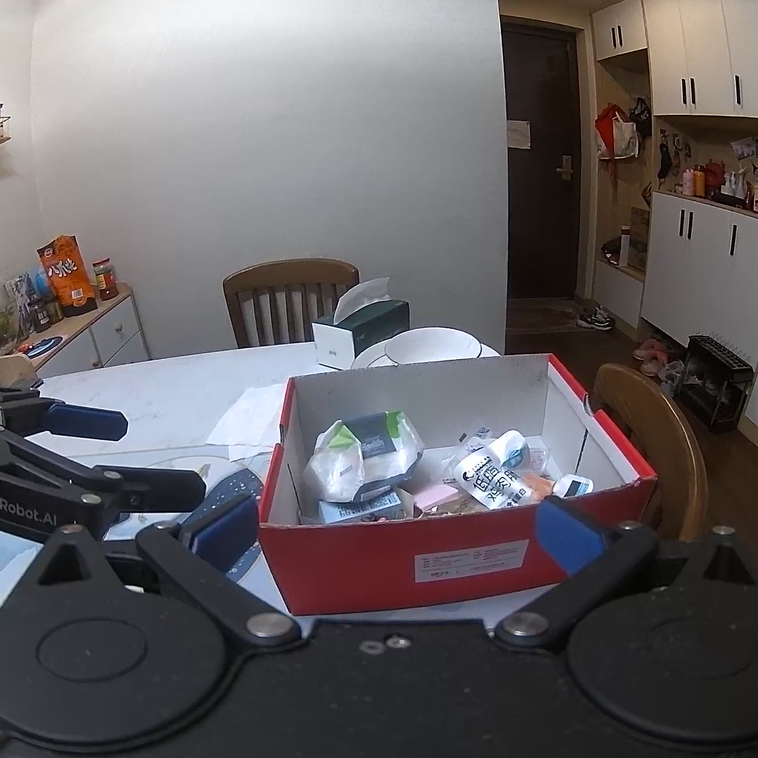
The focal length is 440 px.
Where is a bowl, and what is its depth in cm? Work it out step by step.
Pixel: (432, 346)
Endpoints: (385, 348), (478, 340)
Size in the image = sqrt((478 - 385)^2 + (348 - 340)^2) = 93 px
Actual size: about 11.6 cm
Depth = focal length * actual size / size in the image = 440 * 11.6 / 93 = 54.9 cm
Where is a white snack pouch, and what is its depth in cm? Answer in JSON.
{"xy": [490, 473], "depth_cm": 35.8}
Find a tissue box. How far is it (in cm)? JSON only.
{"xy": [362, 332], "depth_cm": 64.4}
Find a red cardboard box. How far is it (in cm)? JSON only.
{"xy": [467, 565], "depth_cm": 28.6}
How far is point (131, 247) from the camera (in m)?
1.191
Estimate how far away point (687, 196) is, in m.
1.758
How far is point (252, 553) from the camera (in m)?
0.368
